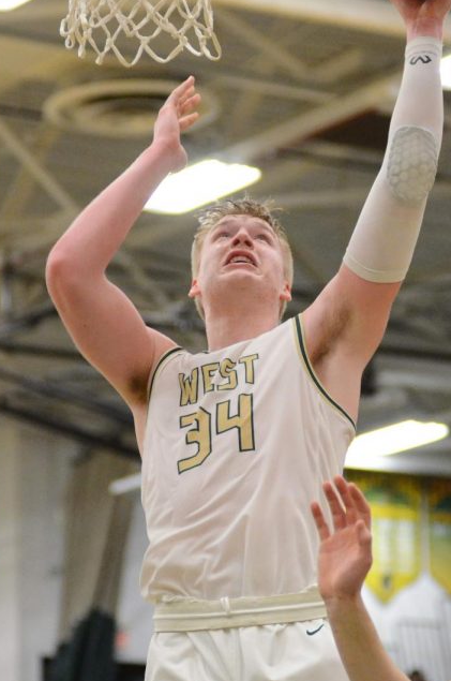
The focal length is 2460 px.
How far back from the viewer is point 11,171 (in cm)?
2019

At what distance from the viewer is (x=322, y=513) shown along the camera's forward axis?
16.3 feet

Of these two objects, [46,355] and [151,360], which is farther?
[46,355]

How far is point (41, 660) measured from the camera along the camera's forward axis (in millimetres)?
26705

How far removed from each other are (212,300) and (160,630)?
2.87 ft

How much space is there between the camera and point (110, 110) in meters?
16.3

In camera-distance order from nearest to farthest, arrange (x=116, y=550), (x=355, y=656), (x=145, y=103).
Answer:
(x=355, y=656) < (x=145, y=103) < (x=116, y=550)

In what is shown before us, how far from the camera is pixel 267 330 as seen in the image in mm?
5987

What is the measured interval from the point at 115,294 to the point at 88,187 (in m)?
14.5

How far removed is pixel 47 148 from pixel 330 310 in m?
13.4

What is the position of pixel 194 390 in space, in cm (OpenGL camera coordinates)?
(-7, -12, -575)

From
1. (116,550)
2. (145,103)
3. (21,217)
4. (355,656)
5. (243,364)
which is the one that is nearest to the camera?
(355,656)

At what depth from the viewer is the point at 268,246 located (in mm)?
6004

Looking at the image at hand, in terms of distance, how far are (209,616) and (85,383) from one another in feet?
66.6

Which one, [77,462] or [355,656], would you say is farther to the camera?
[77,462]

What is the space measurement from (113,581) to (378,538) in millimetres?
3299

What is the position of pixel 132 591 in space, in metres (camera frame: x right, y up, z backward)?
(-1.05, -2.82, -27.62)

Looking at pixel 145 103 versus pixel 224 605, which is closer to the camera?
pixel 224 605

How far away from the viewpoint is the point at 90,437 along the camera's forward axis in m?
24.6

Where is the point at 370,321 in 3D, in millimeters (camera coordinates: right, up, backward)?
(328, 44, -5579)

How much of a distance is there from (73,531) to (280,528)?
22.0 m

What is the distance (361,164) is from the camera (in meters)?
19.2

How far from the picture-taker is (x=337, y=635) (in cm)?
475
